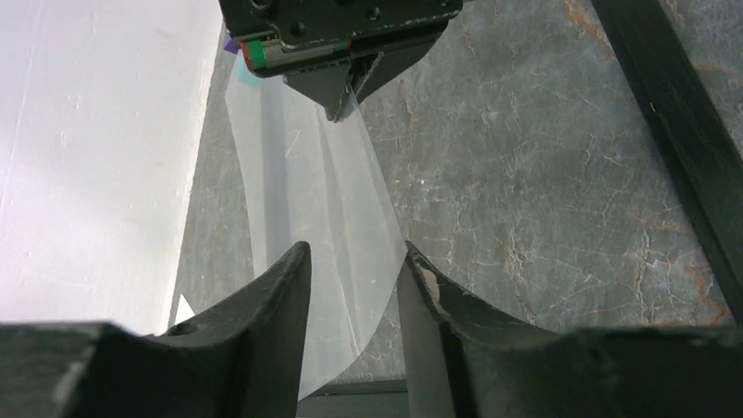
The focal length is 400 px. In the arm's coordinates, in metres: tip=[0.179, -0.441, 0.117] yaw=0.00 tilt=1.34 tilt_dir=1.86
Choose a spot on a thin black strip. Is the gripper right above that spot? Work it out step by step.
Thin black strip: at (701, 157)
Spot straight below the gripper: (503, 273)
Offset right in the image ≈ 0.092 m
Offset up in the image ≈ 0.032 m
Image right, in the arm's axes = (cos(yaw), sin(yaw)) = (cos(0.00), sin(0.00)) = (1.000, 0.000)
Image up, in the arm's axes = (-sin(yaw), cos(yaw)) = (0.000, 1.000)
Move = offset right × image right + offset up × image up = 0.092 × (1.000, 0.000) + 0.032 × (0.000, 1.000) = (0.092, 0.032) m
New position = tip + move = (0.179, -0.441) + (0.092, 0.032) = (0.271, -0.409) m
Length of the move = √(0.092² + 0.032²) = 0.097 m
Lined up (within 0.02 m)? 0.097 ≥ 0.02, so no
